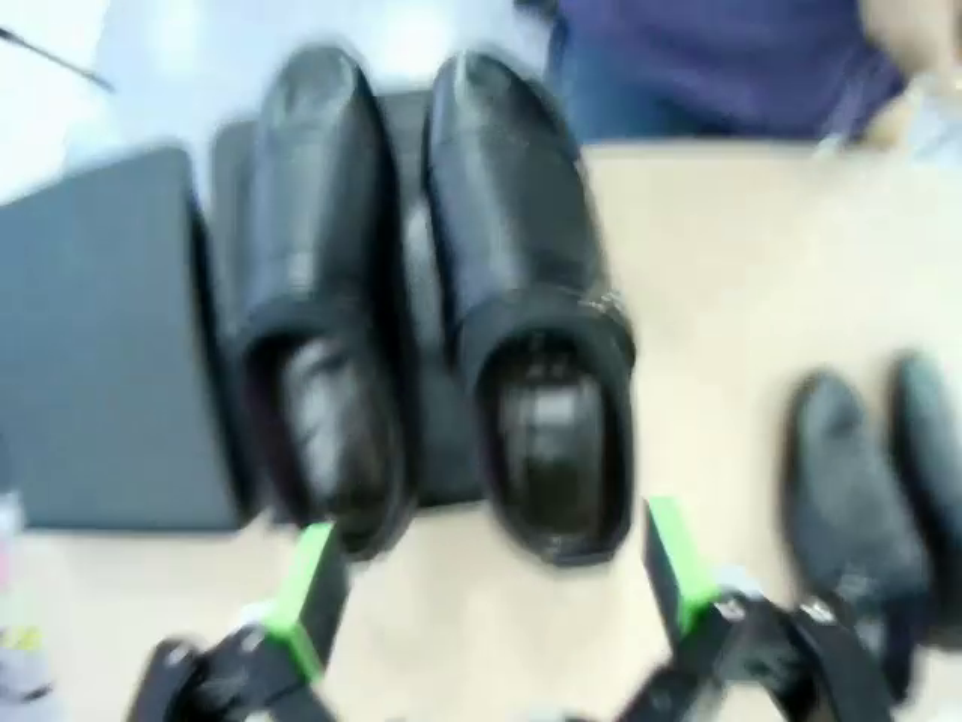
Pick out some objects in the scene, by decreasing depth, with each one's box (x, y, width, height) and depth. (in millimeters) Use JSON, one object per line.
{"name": "black leather shoe", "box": [893, 353, 69, 297], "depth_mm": 326}
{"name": "black leather shoe", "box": [782, 372, 150, 327], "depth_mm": 305}
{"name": "black leather shoe", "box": [240, 47, 170, 511], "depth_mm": 218}
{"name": "black leather shoe", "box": [425, 53, 209, 511], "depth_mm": 198}

